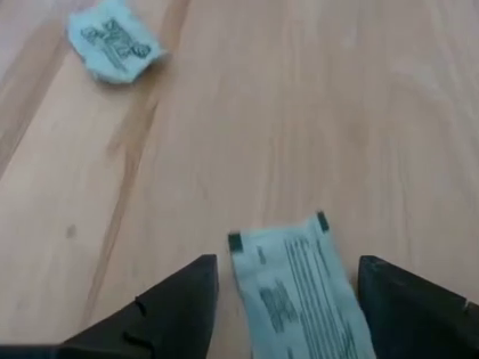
How far am I from the flat packet at (305,308), measured at the fingertips in cm?
Answer: 1.2 centimeters
